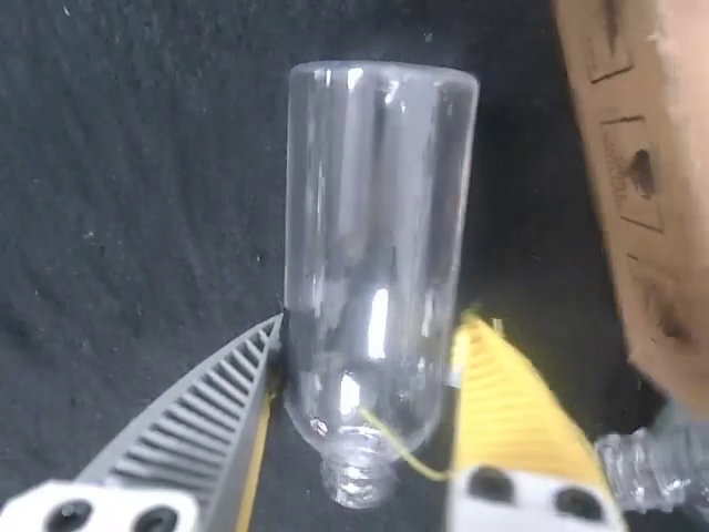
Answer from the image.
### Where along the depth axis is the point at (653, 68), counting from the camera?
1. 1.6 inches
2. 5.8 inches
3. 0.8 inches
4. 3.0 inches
4

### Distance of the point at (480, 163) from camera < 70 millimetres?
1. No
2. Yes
1

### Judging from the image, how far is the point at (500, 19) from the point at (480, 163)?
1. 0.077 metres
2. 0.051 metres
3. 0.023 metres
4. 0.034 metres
4

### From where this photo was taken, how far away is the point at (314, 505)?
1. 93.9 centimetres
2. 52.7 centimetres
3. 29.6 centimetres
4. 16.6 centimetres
4

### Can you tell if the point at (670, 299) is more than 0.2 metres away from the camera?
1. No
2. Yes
1

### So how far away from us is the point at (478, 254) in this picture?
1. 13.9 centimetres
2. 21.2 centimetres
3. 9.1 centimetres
1

